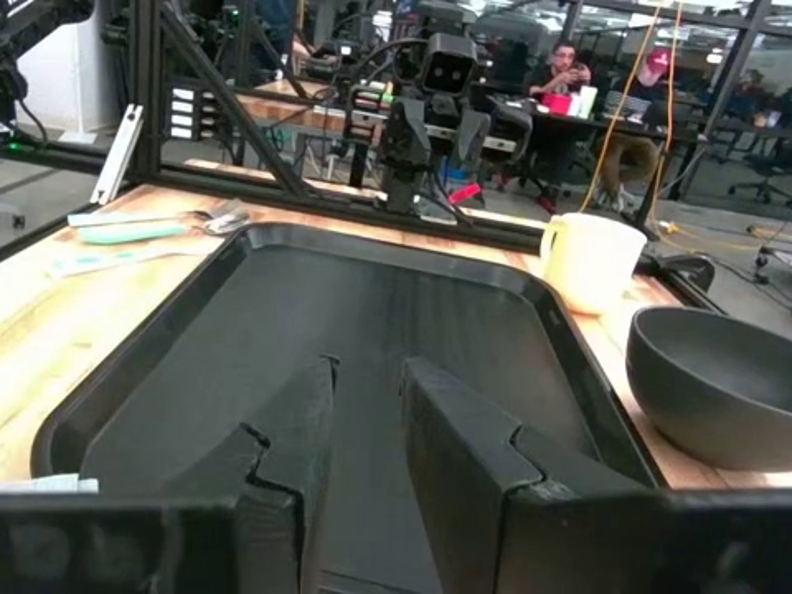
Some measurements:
the tray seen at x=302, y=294 lateral side relative to the gripper ... Left
the black bowl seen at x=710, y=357 distance (gripper tips) ... 0.445 m
gripper advance to level with the tray ... 0.395 m
